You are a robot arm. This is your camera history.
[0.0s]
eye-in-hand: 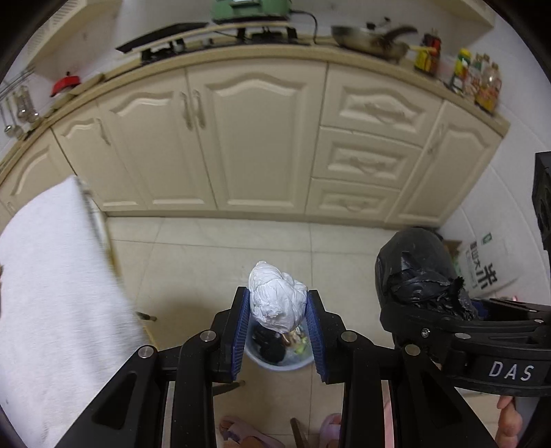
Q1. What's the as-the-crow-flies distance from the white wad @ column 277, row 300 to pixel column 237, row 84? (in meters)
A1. 0.622

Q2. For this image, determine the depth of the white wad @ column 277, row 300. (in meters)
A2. 0.114

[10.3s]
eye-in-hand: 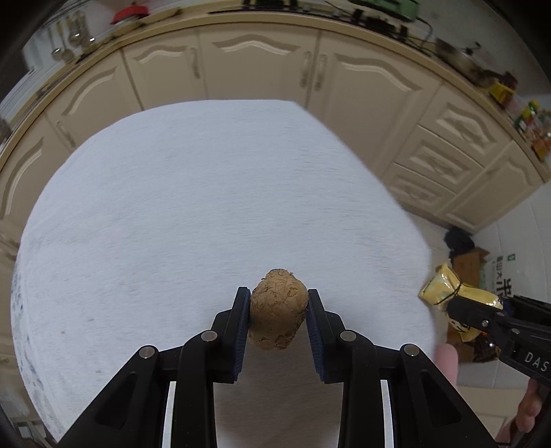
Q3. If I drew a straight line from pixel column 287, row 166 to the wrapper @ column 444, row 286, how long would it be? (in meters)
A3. 0.156

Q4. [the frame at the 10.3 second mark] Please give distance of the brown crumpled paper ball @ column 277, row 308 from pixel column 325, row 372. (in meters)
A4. 0.040

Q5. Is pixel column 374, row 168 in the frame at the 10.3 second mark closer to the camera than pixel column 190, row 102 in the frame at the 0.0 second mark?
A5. No

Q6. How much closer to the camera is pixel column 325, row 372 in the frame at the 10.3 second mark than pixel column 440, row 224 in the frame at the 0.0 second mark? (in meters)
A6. 0.895

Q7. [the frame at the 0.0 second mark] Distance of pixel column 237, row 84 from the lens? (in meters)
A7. 0.488

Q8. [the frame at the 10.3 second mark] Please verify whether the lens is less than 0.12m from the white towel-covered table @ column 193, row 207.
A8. No

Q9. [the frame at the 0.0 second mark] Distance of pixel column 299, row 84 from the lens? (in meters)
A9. 0.487

